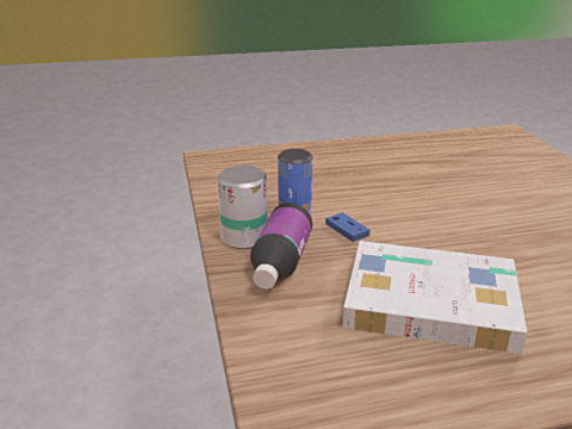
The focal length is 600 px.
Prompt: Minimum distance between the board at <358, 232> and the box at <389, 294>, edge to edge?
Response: About 5.0 cm.

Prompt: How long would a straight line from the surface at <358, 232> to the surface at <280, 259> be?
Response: About 18.1 cm.

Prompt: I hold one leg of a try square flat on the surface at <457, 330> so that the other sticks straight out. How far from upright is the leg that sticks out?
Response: About 90°.

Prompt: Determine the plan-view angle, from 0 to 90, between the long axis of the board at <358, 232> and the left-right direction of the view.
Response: About 55°.

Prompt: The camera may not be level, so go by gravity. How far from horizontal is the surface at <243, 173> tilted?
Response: About 0°.

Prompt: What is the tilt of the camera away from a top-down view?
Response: About 61°.

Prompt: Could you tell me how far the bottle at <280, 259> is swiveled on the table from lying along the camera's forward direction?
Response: About 14°.

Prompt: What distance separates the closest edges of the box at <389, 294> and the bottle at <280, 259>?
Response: About 7.6 cm.

